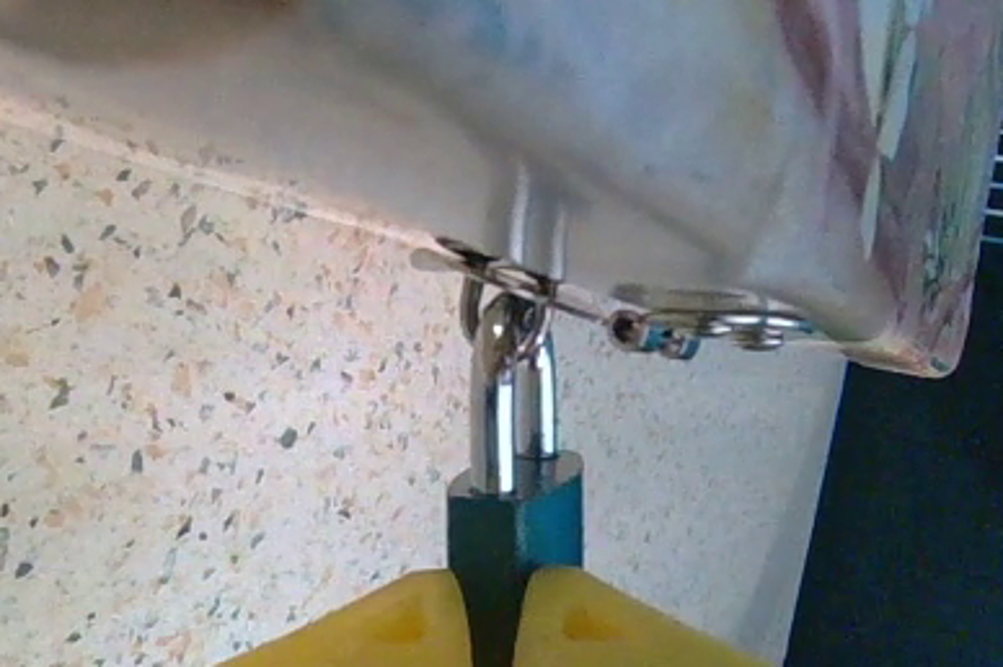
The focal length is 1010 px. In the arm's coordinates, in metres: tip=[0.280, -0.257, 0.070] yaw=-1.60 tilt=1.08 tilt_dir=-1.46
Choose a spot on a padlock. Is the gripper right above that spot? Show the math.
Padlock: at (515, 505)
Where the gripper would land: (58, 459)
Gap right in the image ≈ 0.001 m
Gap up in the image ≈ 0.013 m (as if seen from straight overhead; perspective puts the point's pixel below the landing spot)
Image right, in the arm's axes = (cos(yaw), sin(yaw)) = (cos(-1.60), sin(-1.60)) = (-0.029, -1.000)
Image up, in the arm's axes = (-sin(yaw), cos(yaw)) = (1.000, -0.029)
Move = gap right · image right + gap up · image up = 0.001 · (-0.029, -1.000) + 0.013 · (1.000, -0.029) = (0.013, -0.001) m
Goal = tip + move = (0.280, -0.257) + (0.013, -0.001) = (0.293, -0.258) m
Distance to move = √(0.013² + (-0.001)²) = 0.013 m
Lined up (within 0.02 m)? 0.013 < 0.02, so yes
